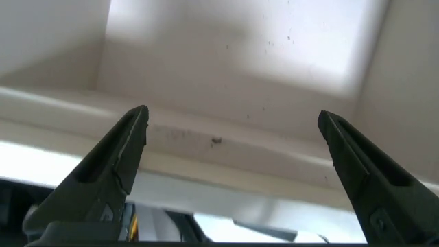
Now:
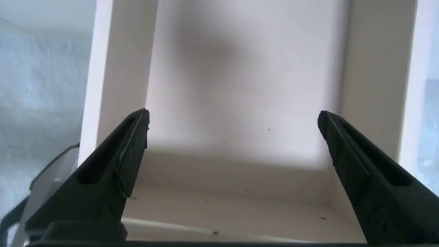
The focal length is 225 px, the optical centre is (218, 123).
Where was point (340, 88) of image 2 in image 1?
[365, 72]
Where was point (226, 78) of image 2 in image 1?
[220, 37]
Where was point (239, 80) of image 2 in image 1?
[236, 42]
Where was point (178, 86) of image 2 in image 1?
[151, 38]
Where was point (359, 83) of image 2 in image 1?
[398, 70]
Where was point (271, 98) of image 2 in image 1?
[276, 73]
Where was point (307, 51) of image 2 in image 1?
[334, 16]
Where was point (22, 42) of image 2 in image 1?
out of view
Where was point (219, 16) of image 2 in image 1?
out of view
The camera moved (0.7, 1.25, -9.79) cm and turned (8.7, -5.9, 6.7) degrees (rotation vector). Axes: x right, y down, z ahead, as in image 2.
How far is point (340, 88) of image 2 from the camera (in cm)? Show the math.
Match in image 1: (365, 72)
Lens distortion: small
Corrected for the turn = (365, 72) rotated by (-8.7, 5.9, -6.7) degrees = (390, 86)
Parallax in x = 390 - 340 = 50 px
Pixels from centre = 390 - 218 = 172 px
Depth = (focal length × move right - pixels from centre × move ahead) / parallax = (225 × 0.7 - 172 × (-9.79)) / 50 = (157.5 - (-1683.88)) / 50 = 1841.38 / 50 = 36.8 cm
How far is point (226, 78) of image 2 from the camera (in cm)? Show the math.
Match in image 1: (220, 37)
Lens distortion: small
Corrected for the turn = (220, 37) rotated by (-8.7, 5.9, -6.7) degrees = (235, 73)
Parallax in x = 235 - 226 = 9 px, too small to triangulate
Depth by eye ≈ 38.2 cm
